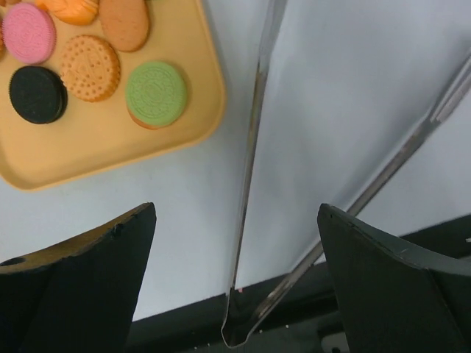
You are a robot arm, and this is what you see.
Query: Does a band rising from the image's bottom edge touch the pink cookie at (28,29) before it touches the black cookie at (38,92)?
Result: no
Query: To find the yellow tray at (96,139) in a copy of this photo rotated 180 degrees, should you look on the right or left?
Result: right
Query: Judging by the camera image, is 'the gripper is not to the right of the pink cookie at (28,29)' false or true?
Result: false
